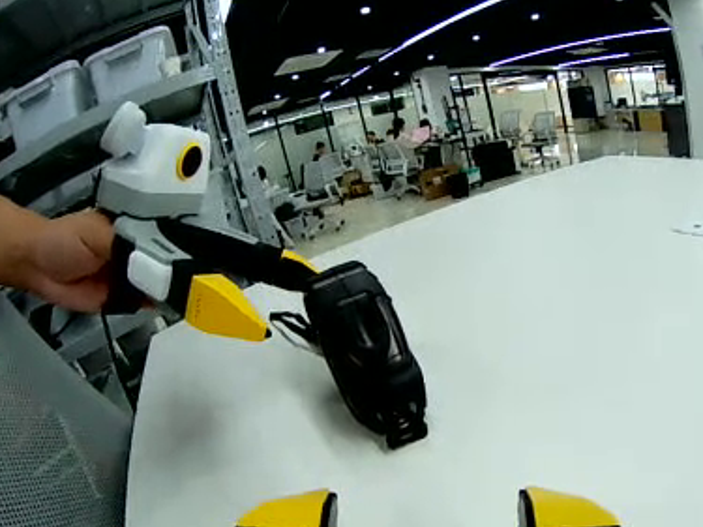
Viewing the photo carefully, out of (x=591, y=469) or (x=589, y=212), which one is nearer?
(x=591, y=469)

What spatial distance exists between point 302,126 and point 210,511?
18.861 feet

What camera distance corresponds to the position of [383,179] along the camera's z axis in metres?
5.086

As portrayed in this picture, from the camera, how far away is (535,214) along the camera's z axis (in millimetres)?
538

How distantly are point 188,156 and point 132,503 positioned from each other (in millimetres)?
239

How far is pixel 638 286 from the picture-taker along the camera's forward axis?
266mm

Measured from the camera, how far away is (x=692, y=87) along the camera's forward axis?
3165mm

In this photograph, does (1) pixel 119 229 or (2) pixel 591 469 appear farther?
(1) pixel 119 229

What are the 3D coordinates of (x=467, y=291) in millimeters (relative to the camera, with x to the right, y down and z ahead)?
(108, 26, 358)

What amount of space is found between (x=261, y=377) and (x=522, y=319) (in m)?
0.220

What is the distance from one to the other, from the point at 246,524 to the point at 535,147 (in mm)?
5365

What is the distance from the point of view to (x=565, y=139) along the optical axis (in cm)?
472.0

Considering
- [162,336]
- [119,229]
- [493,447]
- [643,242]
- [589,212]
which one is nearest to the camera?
[493,447]

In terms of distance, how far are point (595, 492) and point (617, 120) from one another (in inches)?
242.50

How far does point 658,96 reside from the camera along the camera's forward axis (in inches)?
159.43

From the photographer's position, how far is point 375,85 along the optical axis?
17.908 feet

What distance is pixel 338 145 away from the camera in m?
5.538

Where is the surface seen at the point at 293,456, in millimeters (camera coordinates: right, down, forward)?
(-39, 114, 217)

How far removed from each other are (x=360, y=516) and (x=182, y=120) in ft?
5.121

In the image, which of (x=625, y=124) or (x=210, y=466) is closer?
(x=210, y=466)

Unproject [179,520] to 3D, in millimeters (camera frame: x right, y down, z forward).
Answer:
(-112, 146, 186)

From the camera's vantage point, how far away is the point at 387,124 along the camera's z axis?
18.221 ft

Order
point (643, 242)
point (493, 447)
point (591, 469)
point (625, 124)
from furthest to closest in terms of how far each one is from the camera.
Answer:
point (625, 124) → point (643, 242) → point (493, 447) → point (591, 469)
